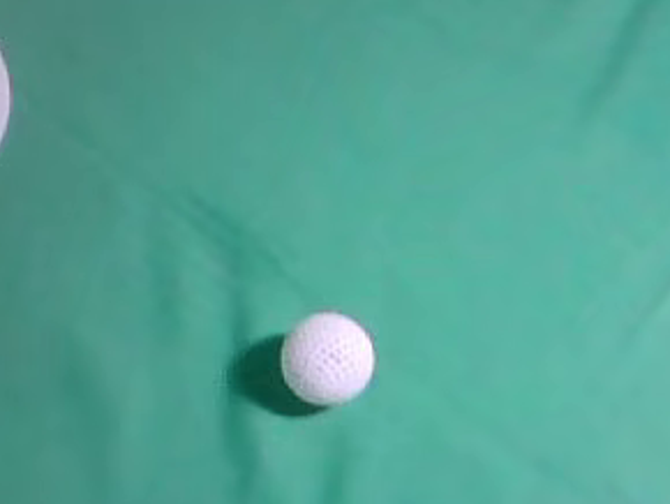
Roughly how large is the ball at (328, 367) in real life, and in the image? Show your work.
Physical size ≈ 4.0 cm
Opposite edges: (328, 313), (328, 405)
Size in pixels = 405 − 313 = 92 px
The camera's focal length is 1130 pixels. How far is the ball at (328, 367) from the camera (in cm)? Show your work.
Depth = focal length × physical size ÷ size in pixels = 1130 × 4.0 ÷ 92 = 49.1 cm
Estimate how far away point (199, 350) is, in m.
0.520
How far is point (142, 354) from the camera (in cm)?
52.0
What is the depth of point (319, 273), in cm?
53.4
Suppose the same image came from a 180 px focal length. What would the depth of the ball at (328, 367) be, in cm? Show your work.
Depth = focal length × physical size ÷ size in pixels = 180 × 4.0 ÷ 92 = 7.8 cm
